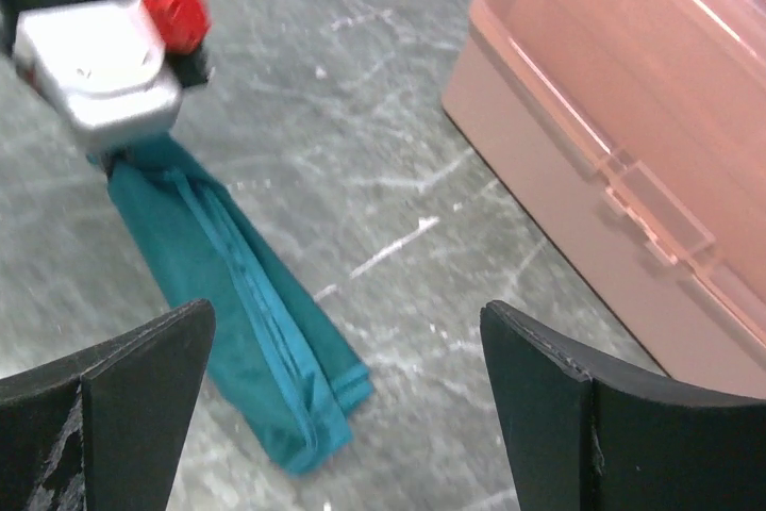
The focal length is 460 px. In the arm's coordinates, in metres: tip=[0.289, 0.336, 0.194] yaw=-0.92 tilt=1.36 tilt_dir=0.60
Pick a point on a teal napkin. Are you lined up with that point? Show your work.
Teal napkin: pixel (285, 369)
Where the gripper would land if lowered straight down: (301, 394)
Offset right in the image ≈ -0.010 m
Offset up in the image ≈ 0.014 m
Image right, in the arm's axes = (cos(yaw), sin(yaw)) = (cos(-0.92), sin(-0.92)) = (0.606, -0.796)
Image up, in the arm's axes = (-sin(yaw), cos(yaw)) = (0.796, 0.606)
Move = offset right × image right + offset up × image up = -0.010 × (0.606, -0.796) + 0.014 × (0.796, 0.606) = (0.005, 0.016) m
New position = tip + move = (0.289, 0.336) + (0.005, 0.016) = (0.294, 0.352) m
Length of the move = √(0.005² + 0.016²) = 0.017 m
Lined up (within 0.02 m)? 0.017 < 0.02, so yes
